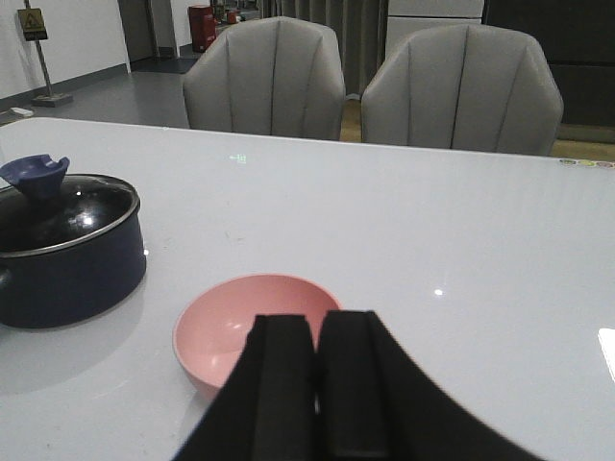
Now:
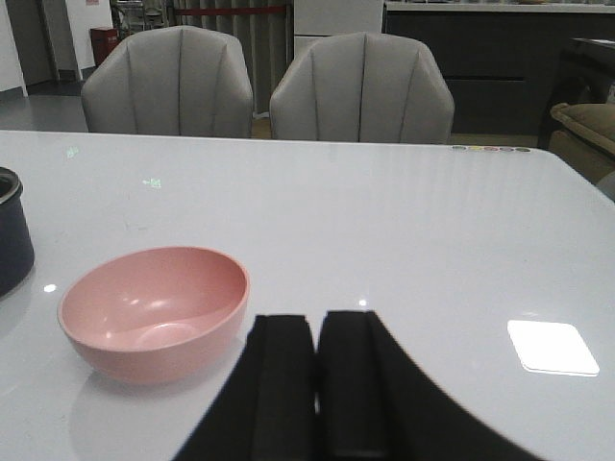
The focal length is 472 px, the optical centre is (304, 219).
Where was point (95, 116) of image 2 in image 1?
[195, 108]
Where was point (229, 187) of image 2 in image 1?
[321, 198]
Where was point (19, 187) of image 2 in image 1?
[138, 204]
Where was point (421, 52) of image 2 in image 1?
[529, 47]
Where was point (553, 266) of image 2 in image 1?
out of view
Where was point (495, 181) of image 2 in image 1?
[607, 206]
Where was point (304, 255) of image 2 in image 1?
[395, 283]
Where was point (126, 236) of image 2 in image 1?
[225, 247]
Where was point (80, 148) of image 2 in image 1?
[183, 146]
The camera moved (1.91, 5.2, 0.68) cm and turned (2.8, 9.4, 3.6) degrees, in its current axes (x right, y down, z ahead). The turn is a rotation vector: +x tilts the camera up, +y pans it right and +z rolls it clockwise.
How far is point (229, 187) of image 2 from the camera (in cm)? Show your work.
Match in image 1: (321, 198)
Lens distortion: small
Corrected for the turn = (321, 198) rotated by (-2.8, -9.4, -3.6) degrees = (243, 222)
Disparity in y = 222 − 187 = 35 px
Pixels from centre = 222 − 219 = 3 px
Depth = (focal length × move down − pixels from centre × move ahead) ÷ disparity = (472 × 5.2 − 3 × 0.68) ÷ 35 = (2454.4 − 2.04) ÷ 35 = 2452.36 ÷ 35 = 70.1 cm
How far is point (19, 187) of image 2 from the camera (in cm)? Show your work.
Match in image 1: (138, 204)
Lens distortion: small
Corrected for the turn = (138, 204) rotated by (-2.8, -9.4, -3.6) degrees = (45, 241)
Disparity in y = 241 − 187 = 54 px
Pixels from centre = 241 − 219 = 22 px
Depth = (focal length × move down − pixels from centre × move ahead) ÷ disparity = (472 × 5.2 − 22 × 0.68) ÷ 54 = (2454.4 − 14.96) ÷ 54 = 2439.44 ÷ 54 = 45.2 cm
